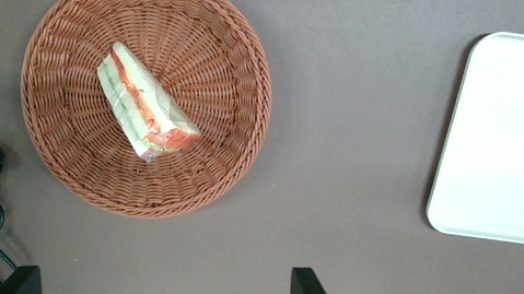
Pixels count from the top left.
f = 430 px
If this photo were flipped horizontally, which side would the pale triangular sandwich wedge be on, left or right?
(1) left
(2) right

(2) right

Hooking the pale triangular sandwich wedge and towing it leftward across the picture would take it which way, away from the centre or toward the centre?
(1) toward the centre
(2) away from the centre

(2) away from the centre

